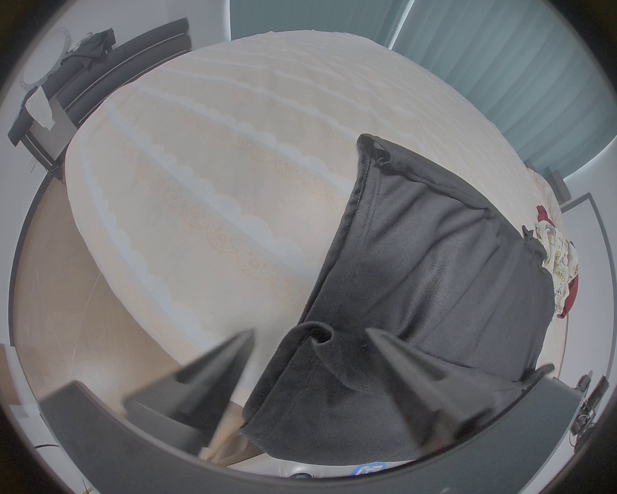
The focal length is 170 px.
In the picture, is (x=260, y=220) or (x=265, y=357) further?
(x=260, y=220)

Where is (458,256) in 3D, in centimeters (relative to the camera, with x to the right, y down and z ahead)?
(15.1, 0.9, 13.6)

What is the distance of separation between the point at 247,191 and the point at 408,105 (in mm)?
355

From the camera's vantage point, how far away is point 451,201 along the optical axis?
15.9 cm

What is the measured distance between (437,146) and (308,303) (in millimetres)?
301

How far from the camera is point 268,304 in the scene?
0.338 feet

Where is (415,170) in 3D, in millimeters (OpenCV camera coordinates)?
(107, -77, 145)

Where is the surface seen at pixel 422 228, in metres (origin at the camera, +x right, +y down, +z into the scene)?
(0.101, -0.016, 0.134)

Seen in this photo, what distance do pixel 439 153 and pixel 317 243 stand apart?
0.25 metres

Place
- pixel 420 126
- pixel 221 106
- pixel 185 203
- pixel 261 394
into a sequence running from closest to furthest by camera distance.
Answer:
pixel 261 394 < pixel 185 203 < pixel 221 106 < pixel 420 126

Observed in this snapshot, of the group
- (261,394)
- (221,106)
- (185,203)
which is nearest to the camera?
(261,394)

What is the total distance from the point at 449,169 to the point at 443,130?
0.14m

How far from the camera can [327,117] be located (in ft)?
0.56

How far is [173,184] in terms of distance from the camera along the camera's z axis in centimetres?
11.5

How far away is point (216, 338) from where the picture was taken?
0.09m

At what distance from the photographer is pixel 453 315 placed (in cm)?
11.7

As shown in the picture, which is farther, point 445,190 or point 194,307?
point 445,190

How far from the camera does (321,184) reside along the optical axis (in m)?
0.14

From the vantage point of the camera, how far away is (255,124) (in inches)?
5.94

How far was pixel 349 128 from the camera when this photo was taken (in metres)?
0.17

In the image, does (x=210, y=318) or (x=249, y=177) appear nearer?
(x=210, y=318)

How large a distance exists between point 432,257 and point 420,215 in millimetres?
40

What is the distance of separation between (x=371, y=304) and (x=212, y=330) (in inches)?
4.18
